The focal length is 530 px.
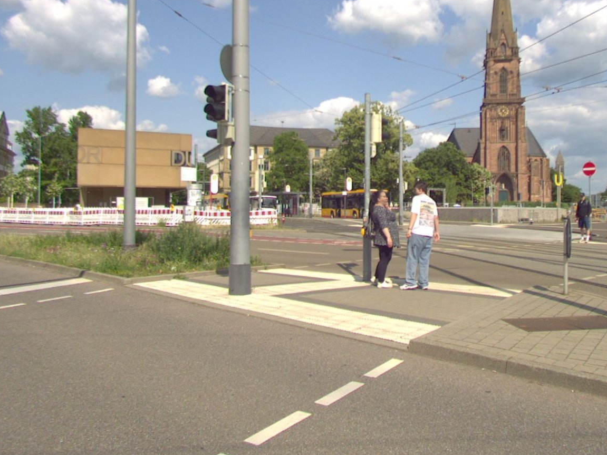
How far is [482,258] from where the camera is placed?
14.0 m

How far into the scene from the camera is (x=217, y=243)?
12.6m

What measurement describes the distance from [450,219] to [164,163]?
27.8 metres

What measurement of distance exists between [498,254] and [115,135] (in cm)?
3879

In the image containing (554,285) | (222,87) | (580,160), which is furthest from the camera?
(580,160)

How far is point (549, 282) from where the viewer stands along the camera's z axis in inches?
374

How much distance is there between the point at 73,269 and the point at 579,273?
10.3 meters

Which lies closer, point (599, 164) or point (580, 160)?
point (580, 160)

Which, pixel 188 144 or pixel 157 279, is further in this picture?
pixel 188 144

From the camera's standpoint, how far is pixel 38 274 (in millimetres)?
11369

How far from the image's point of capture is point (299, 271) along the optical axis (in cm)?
1216

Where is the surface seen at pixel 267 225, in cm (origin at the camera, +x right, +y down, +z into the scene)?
(-221, -16, 3363)

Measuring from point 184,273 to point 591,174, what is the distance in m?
17.7

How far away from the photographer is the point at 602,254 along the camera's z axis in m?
14.8

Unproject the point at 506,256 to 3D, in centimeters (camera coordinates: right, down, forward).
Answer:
(584, 82, 1470)

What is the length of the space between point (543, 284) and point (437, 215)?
2438 millimetres

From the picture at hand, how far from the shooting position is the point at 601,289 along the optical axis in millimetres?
8548

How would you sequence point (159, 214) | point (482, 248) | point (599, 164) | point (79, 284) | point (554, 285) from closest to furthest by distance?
1. point (554, 285)
2. point (79, 284)
3. point (482, 248)
4. point (599, 164)
5. point (159, 214)

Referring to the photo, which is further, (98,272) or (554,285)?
(98,272)

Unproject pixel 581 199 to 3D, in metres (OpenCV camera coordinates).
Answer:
(10.81, -1.04, 19.42)

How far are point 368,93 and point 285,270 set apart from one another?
15.2ft

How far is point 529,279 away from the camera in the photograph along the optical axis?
985 cm

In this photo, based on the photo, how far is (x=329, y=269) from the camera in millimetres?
12647
